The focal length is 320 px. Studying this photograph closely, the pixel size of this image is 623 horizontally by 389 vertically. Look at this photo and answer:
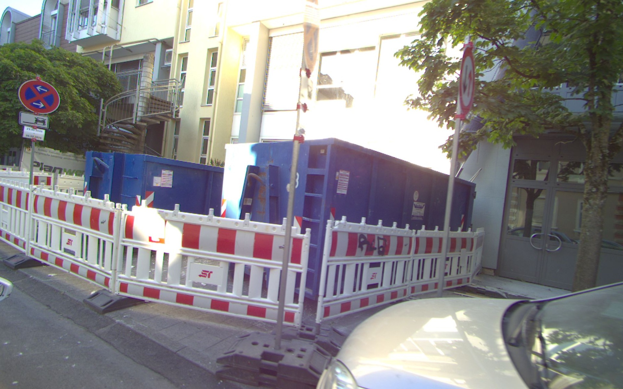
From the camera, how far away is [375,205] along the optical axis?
4654mm

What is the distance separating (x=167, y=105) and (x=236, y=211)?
9454 millimetres

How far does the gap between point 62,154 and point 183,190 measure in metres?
8.31

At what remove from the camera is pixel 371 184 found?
452 centimetres

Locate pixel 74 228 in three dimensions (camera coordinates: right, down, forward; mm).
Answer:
(-2964, 299, 3978)

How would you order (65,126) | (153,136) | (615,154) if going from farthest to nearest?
(153,136) > (65,126) > (615,154)

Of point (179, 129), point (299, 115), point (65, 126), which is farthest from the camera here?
point (179, 129)

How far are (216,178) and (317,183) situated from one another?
3.11 metres

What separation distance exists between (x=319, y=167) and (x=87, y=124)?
421 inches

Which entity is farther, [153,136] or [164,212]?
[153,136]

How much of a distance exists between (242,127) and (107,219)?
940 centimetres

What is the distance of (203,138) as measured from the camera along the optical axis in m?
13.7

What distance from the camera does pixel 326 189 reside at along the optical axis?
385 cm

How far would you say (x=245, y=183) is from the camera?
4932mm

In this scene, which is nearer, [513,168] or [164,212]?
[164,212]

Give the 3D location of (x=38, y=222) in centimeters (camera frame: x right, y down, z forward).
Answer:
(-381, 26, 444)

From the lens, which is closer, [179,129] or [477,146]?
[477,146]

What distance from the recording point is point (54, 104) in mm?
6189

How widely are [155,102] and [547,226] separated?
1317 centimetres

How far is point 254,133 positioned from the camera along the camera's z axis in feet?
42.0

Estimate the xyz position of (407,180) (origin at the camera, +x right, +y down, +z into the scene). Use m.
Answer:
(1.54, -0.36, 5.24)

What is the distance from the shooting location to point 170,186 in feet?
18.8

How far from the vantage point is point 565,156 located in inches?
299
